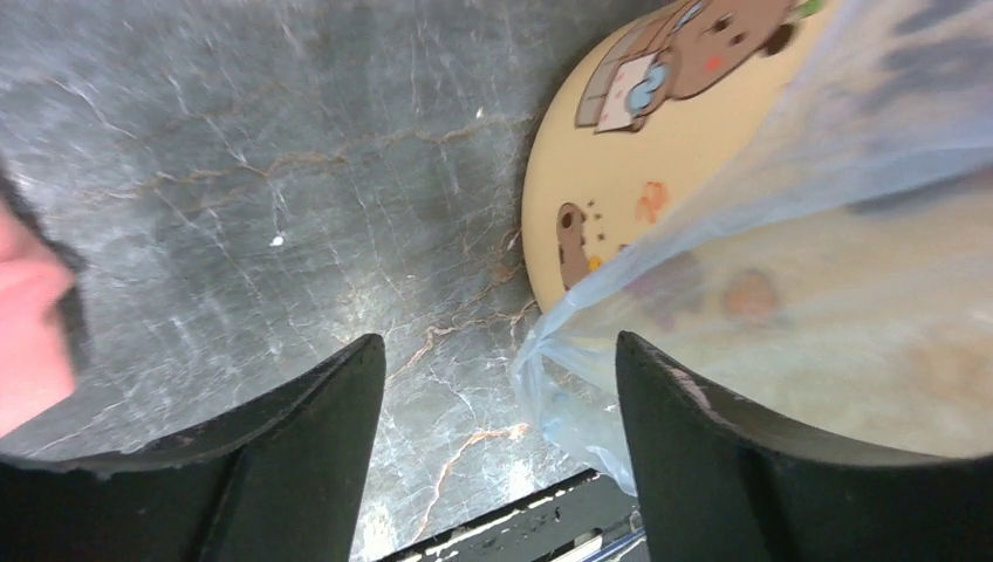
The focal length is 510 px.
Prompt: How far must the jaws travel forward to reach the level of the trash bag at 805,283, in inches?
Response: 0.3

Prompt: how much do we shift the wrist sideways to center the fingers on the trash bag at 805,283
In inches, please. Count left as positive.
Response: -3.3

